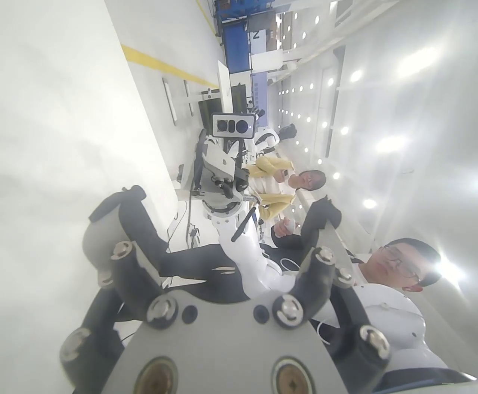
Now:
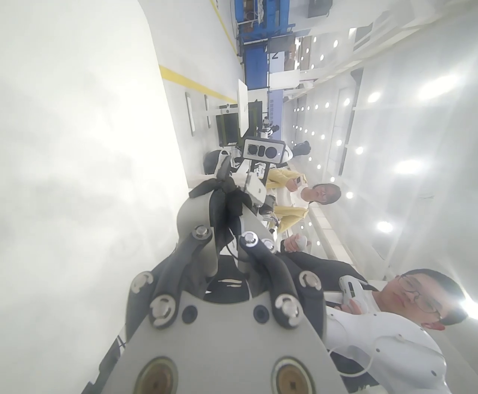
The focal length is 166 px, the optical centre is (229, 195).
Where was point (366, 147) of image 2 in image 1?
[351, 127]
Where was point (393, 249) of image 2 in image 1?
[377, 224]
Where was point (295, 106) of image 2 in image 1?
[279, 88]
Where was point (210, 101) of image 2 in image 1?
[191, 87]
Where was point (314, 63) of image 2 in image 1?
[296, 42]
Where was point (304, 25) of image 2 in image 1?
[283, 0]
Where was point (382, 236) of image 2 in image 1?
[367, 212]
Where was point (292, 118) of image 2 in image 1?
[277, 102]
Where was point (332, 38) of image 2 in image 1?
[313, 14]
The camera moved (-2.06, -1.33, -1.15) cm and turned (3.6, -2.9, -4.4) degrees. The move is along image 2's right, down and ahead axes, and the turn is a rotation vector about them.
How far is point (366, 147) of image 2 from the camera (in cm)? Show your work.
In image 1: (351, 127)
Lens distortion: small
Corrected for the turn = (351, 127) rotated by (-3.6, 2.9, 4.4) degrees = (366, 146)
Shift in y = 146 - 147 = -1 px, too small to triangulate
Depth ~ 472.9 cm
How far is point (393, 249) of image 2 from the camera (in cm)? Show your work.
In image 1: (377, 224)
Lens distortion: small
Corrected for the turn = (377, 224) rotated by (-3.6, 2.9, 4.4) degrees = (392, 249)
Shift in x = 392 - 393 = -1 px, too small to triangulate
Depth ~ 388.9 cm
